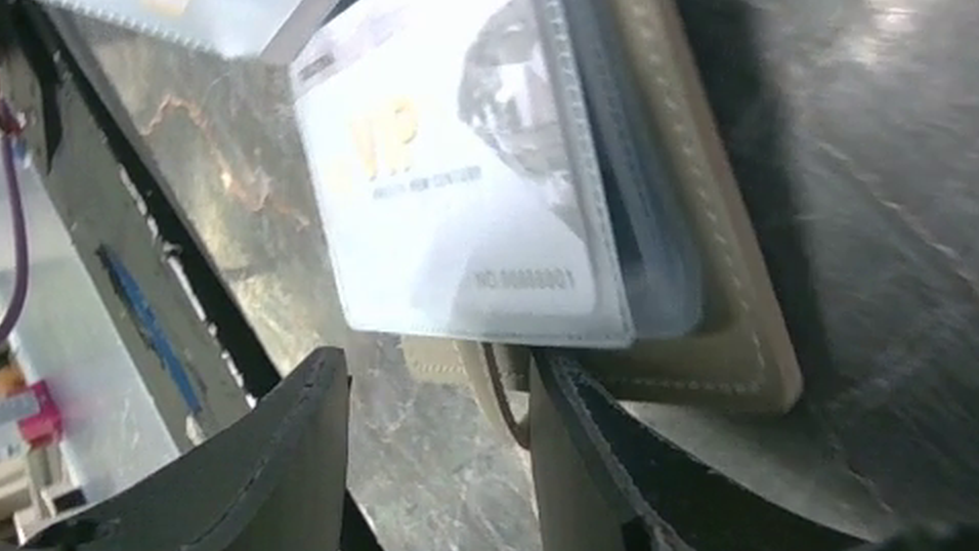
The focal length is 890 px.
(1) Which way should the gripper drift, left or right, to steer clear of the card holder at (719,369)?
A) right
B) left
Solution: B) left
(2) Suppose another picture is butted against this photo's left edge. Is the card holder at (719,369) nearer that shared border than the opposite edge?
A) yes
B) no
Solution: B) no
